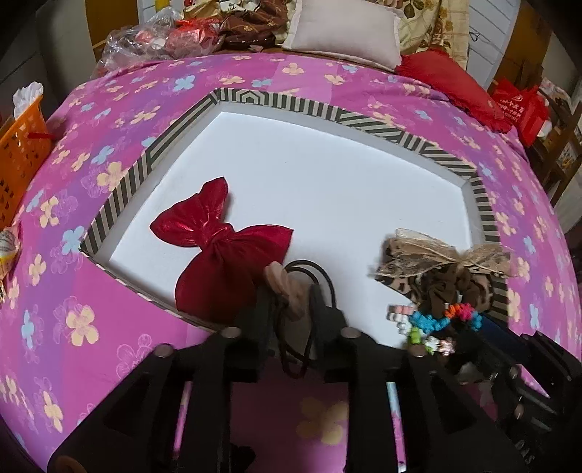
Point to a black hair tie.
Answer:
(331, 287)

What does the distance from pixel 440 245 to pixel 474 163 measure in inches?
10.86

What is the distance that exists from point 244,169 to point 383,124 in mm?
153

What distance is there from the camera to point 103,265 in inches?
5.30

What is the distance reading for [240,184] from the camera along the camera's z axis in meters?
0.187

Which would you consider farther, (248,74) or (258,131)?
(248,74)

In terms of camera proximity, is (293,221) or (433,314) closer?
(433,314)

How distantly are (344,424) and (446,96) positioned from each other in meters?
0.702

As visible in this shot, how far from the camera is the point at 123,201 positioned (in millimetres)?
144

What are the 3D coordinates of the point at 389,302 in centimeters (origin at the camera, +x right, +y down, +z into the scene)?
(7.4, 4.7, 14.8)

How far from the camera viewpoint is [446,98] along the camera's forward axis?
399mm

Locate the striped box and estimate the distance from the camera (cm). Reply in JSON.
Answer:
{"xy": [276, 100], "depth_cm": 21.5}

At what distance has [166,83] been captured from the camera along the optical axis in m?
0.307

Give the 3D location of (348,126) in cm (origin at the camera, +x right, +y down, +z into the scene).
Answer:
(6.6, -12.1, 21.7)

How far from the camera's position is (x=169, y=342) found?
0.124m

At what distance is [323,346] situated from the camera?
0.077 metres

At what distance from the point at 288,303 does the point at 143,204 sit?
0.153m

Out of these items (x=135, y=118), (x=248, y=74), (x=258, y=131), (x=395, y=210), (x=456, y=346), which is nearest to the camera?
(x=456, y=346)

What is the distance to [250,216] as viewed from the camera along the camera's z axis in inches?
6.79

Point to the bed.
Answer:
(73, 309)
